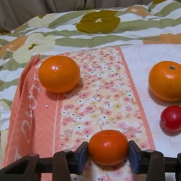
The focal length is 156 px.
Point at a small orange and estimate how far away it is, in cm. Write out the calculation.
Pixel: (108, 147)
Edge pixels: (108, 129), (108, 165)
Size in the image = 165 - 129 = 36 px
True size ≈ 3.5 cm
Depth = focal length × true size / size in the image = 156 × 3.5 / 36 = 15.2 cm
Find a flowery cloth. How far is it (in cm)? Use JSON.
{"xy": [102, 98], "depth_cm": 21.7}
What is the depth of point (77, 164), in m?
0.104
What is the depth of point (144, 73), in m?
0.247
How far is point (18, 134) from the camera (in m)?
0.145
